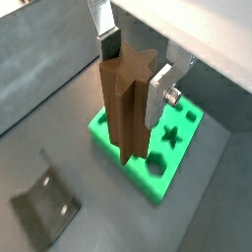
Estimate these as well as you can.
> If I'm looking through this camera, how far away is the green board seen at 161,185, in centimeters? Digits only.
34.7
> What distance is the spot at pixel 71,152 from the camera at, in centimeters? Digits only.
43.3
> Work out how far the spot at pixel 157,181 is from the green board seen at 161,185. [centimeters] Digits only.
0.9
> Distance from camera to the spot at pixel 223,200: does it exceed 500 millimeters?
No
